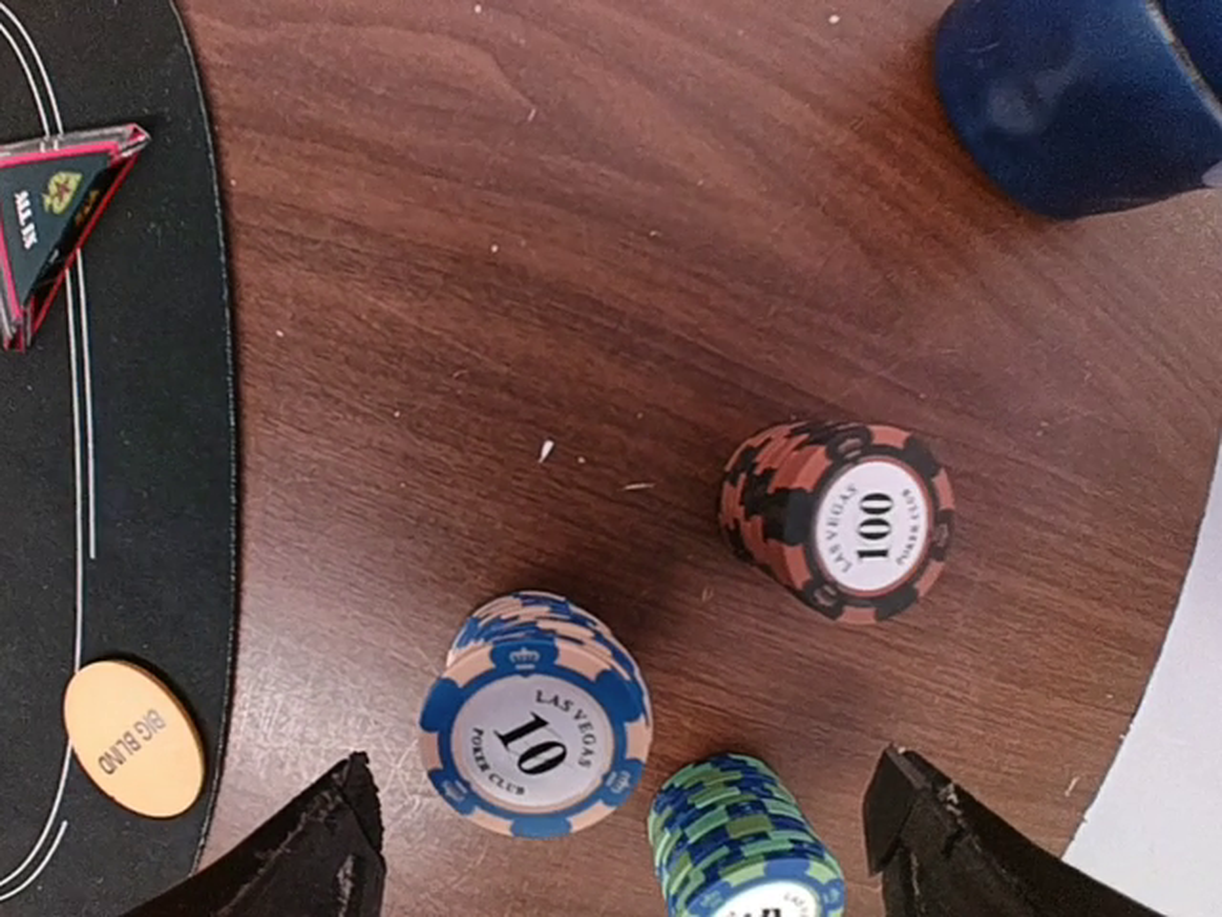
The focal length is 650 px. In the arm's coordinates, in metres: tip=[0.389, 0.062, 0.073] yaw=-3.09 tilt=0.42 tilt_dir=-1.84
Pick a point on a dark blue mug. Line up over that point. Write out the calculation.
Dark blue mug: at (1083, 104)
Where the gripper would land: (621, 766)
Offset right in the picture ≈ 0.112 m
Offset up in the picture ≈ 0.133 m
Picture right, in the arm's axes = (cos(yaw), sin(yaw)) = (cos(-3.09), sin(-3.09)) = (-0.999, -0.052)
Picture up, in the arm's axes = (-sin(yaw), cos(yaw)) = (0.052, -0.999)
Move = offset right × picture right + offset up × picture up = 0.112 × (-0.999, -0.052) + 0.133 × (0.052, -0.999) = (-0.105, -0.139) m
Goal = tip + move = (0.389, 0.062) + (-0.105, -0.139) = (0.284, -0.077) m
Length of the move = √((-0.105)² + (-0.139)²) = 0.174 m
Lined up already (within 0.02 m)? 0.174 ≥ 0.02, so no
